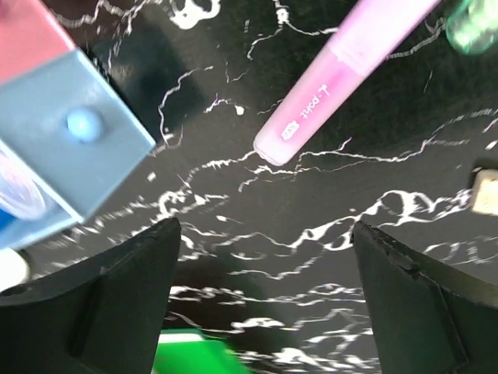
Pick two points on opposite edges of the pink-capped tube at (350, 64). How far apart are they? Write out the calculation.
Physical size ≈ 2.3 cm
Edge pixels: (327, 44), (366, 77)
Size in the image = √((366 - 327)² + (77 - 44)²) = 51 px
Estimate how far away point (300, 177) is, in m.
0.222
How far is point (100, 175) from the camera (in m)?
0.201
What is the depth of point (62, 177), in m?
0.183
